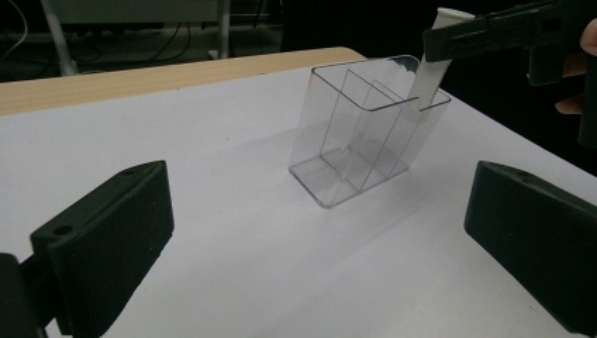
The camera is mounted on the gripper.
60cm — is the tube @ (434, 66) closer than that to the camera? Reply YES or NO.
YES

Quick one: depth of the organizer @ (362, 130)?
21.0cm

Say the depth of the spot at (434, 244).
26.1cm

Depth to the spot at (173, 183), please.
25.4cm

